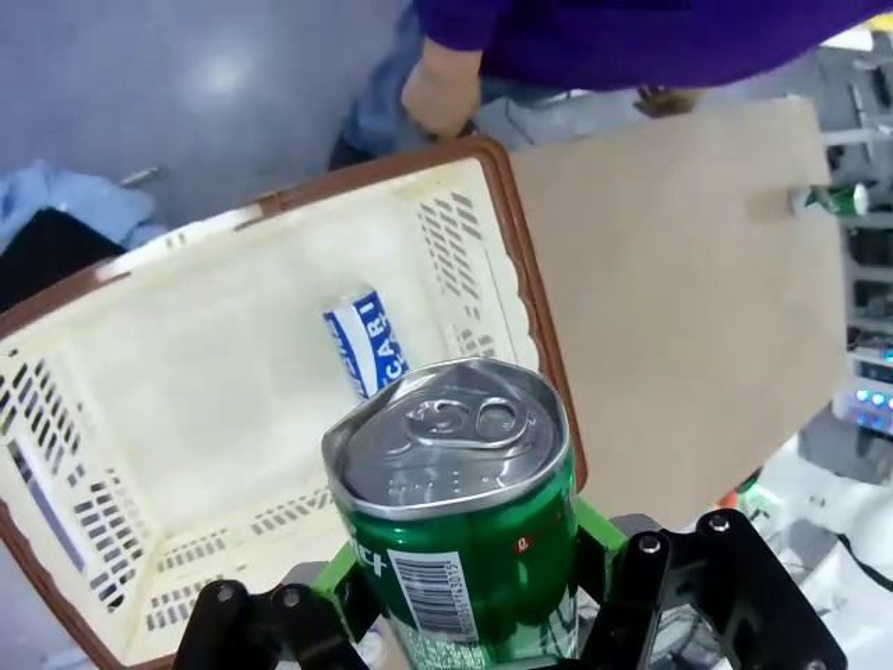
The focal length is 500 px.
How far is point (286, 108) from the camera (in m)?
1.097
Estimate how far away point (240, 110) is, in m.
1.056
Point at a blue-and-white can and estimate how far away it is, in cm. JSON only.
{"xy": [364, 341], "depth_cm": 43.2}
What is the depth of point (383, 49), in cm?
113.7
